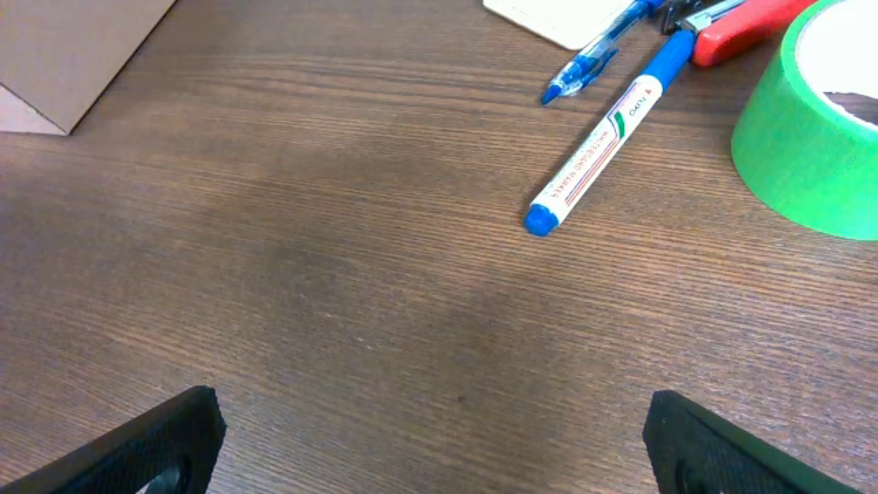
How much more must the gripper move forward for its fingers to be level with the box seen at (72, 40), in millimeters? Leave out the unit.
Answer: 262
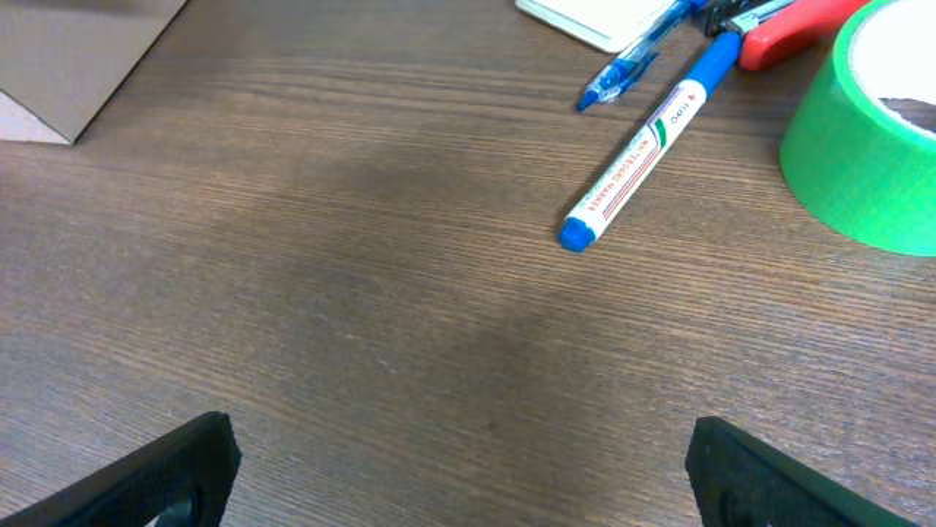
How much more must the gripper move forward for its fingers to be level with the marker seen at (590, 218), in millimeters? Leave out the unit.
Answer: 114
